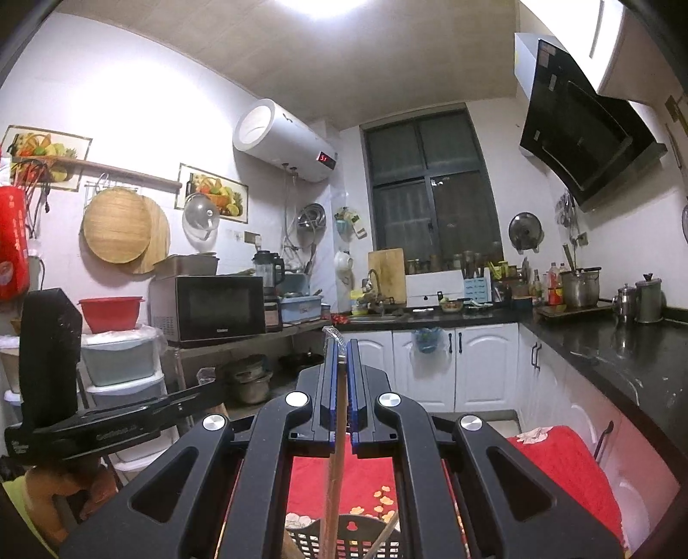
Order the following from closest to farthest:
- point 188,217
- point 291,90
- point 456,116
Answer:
1. point 188,217
2. point 291,90
3. point 456,116

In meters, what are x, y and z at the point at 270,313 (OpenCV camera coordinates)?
(-0.377, 0.167, 1.360)

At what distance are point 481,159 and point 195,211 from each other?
7.504 ft

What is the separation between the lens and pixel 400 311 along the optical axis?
81.91 inches

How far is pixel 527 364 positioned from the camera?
1096mm

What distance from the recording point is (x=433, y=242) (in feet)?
7.275

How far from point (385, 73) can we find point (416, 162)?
3.042ft

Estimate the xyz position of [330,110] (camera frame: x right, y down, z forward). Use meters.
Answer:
(-0.113, -1.705, 2.222)

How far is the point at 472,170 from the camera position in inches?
79.75

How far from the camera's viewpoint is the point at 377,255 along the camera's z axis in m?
2.302

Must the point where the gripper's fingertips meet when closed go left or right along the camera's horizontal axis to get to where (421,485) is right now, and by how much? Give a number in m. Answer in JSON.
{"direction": "right", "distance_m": 0.017}

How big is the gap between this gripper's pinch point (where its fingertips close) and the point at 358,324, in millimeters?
1683

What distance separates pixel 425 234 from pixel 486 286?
0.729 meters

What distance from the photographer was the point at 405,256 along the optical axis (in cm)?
233.8

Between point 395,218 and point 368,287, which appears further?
point 395,218

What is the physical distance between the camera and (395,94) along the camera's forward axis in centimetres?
199.1

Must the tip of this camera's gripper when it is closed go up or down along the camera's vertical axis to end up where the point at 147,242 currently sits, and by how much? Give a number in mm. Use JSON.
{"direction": "up", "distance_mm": 232}

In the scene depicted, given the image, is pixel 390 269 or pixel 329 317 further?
pixel 390 269

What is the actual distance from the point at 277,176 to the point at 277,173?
27mm

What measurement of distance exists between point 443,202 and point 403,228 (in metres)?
0.448

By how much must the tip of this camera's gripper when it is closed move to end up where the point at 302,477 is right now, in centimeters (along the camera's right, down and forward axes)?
(-8.3, 37.0, 30.5)

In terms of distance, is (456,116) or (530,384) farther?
(456,116)

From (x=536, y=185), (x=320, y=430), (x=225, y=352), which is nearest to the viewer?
(x=320, y=430)

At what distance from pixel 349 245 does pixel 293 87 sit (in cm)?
157.6

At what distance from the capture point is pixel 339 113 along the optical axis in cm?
228.4

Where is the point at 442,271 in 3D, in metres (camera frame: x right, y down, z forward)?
(0.828, -0.084, 2.073)

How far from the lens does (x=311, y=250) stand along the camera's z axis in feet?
7.242
